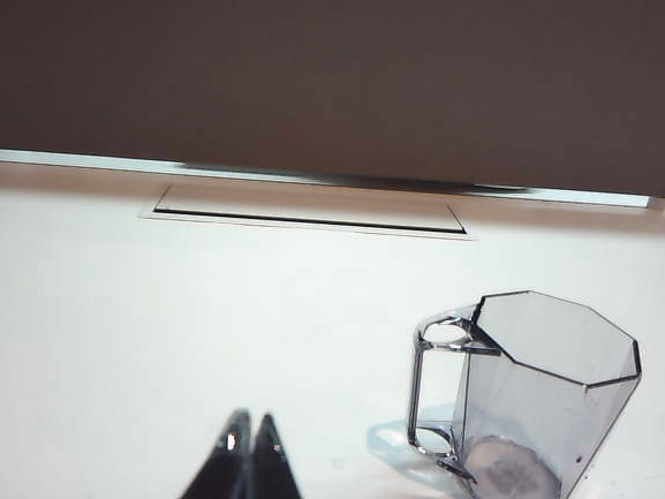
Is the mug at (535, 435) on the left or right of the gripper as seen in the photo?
right

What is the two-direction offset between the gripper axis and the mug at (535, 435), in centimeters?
11.6 cm to the right; 12.7 cm down

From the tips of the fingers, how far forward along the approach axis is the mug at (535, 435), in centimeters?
10.4 cm

